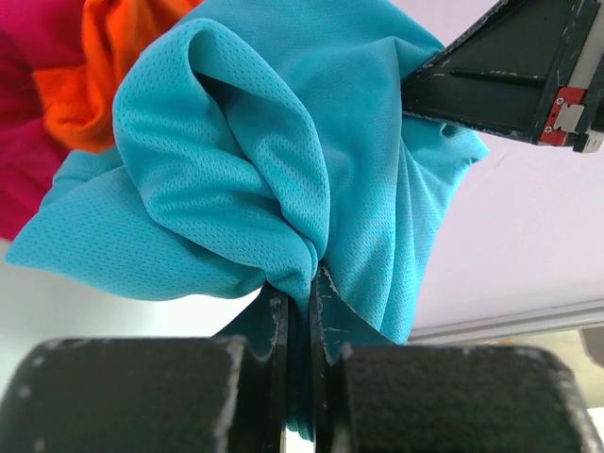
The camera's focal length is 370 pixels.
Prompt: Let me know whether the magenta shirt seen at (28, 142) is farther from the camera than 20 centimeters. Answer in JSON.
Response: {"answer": false}

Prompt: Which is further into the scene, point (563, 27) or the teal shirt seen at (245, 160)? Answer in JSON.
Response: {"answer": "point (563, 27)"}

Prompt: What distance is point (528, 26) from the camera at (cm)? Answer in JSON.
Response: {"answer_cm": 15.1}

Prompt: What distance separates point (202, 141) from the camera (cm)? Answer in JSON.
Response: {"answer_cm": 10.9}

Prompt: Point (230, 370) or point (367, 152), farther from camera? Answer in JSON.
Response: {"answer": "point (367, 152)"}

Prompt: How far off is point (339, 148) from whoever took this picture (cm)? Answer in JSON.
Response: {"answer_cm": 15.1}

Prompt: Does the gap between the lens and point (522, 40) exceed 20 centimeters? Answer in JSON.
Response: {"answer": false}

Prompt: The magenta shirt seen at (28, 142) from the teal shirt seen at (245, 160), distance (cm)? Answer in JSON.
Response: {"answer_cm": 10.9}

